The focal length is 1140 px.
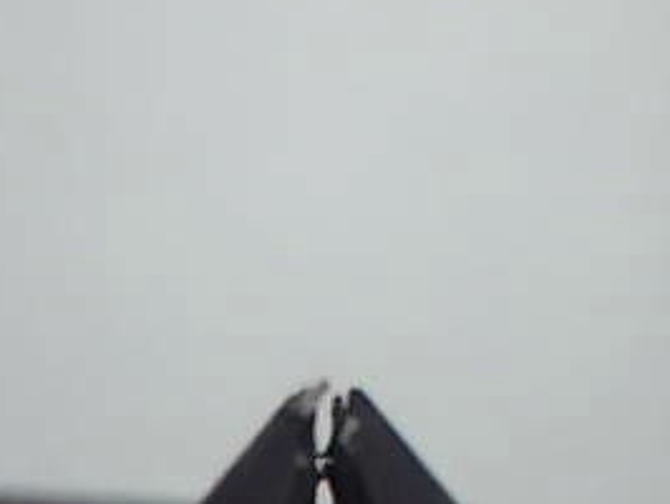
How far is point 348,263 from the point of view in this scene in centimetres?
76.5

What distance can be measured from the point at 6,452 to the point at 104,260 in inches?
5.45

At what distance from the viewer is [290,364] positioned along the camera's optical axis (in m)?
0.770

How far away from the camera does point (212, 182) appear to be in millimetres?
747

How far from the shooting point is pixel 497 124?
30.00 inches

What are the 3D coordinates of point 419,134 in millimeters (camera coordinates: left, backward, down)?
(-56, -757, -78)

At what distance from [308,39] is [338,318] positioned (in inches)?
7.37

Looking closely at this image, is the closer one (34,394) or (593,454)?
(34,394)

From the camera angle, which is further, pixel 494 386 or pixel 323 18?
pixel 494 386

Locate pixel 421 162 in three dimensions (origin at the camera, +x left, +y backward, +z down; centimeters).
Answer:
(-5.8, -76.0, -6.0)

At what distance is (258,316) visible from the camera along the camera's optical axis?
0.763 metres

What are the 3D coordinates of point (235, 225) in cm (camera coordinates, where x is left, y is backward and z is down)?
(6.6, -75.3, -1.8)

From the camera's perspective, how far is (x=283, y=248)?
75.9 centimetres

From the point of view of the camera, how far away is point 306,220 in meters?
0.758

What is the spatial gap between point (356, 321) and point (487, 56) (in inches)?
7.77

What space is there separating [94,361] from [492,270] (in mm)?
270

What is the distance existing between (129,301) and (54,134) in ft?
0.389

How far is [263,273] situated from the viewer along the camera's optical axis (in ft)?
2.492

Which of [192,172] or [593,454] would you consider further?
[593,454]

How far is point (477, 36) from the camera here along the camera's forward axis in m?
0.751

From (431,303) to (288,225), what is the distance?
111 millimetres
